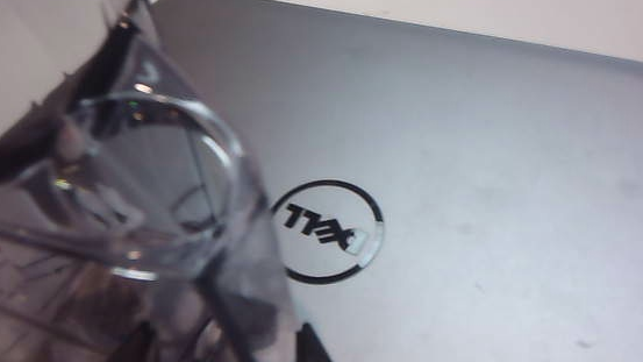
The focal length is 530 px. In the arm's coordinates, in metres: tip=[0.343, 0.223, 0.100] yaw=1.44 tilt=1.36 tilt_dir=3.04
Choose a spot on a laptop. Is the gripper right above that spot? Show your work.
Laptop: at (452, 174)
Where the gripper would land: below the picture
Offset right in the picture ≈ 0.059 m
Offset up in the picture ≈ 0.079 m
Picture right, in the arm's axes = (cos(yaw), sin(yaw)) = (cos(1.44), sin(1.44)) = (0.130, 0.991)
Picture up, in the arm's axes = (-sin(yaw), cos(yaw)) = (-0.991, 0.130)
Move = offset right × picture right + offset up × picture up = 0.059 × (0.130, 0.991) + 0.079 × (-0.991, 0.130) = (-0.071, 0.069) m
Goal = tip + move = (0.343, 0.223) + (-0.071, 0.069) = (0.272, 0.292) m
Distance to move = √((-0.071)² + 0.069²) = 0.099 m
Lined up (within 0.02 m)? 0.099 ≥ 0.02, so no
